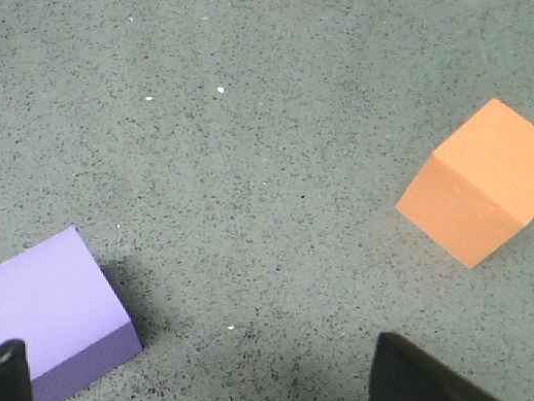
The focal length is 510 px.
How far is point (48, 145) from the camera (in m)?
0.352
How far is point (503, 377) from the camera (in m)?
0.288
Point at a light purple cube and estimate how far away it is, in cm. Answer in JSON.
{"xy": [49, 298], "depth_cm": 24.3}
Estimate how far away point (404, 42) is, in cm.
40.0
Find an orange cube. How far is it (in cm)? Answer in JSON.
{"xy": [468, 198], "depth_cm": 28.1}
